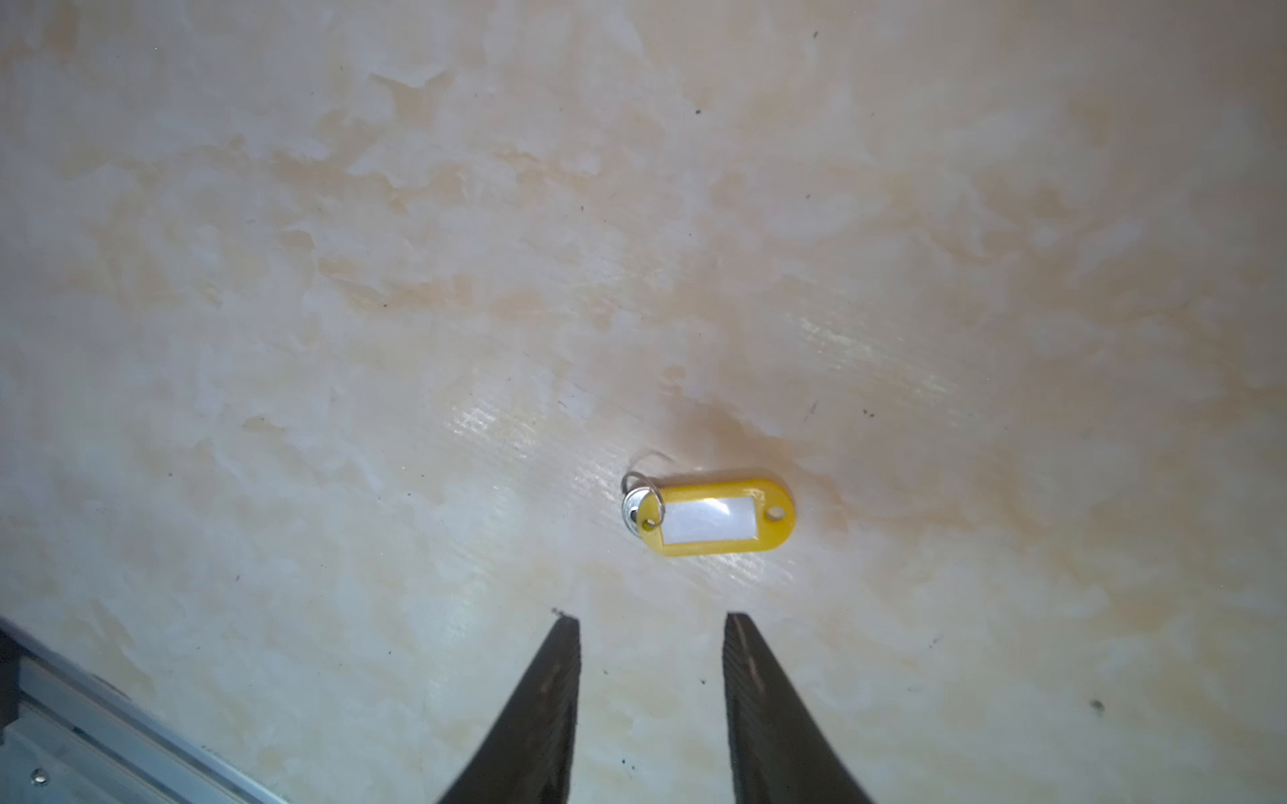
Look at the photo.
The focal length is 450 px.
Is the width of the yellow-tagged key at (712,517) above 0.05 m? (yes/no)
No
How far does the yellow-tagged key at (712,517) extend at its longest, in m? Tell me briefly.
Around 0.05 m long.
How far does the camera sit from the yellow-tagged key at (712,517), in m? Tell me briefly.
About 0.14 m.
